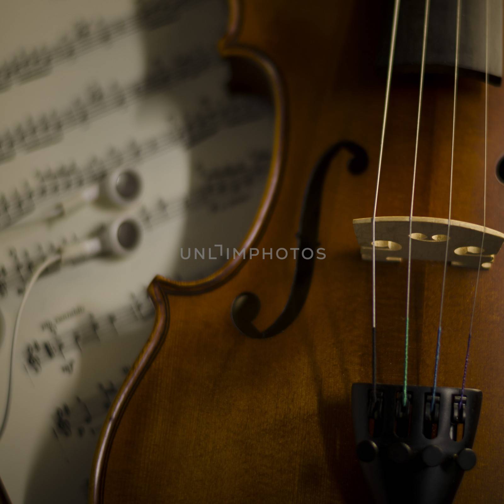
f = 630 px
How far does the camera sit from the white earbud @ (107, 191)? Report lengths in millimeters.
~224 mm
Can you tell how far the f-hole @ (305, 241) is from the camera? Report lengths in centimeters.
~18.7 cm
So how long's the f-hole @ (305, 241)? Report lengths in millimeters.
~63 mm
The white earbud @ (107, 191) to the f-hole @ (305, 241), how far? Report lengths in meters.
~0.079 m
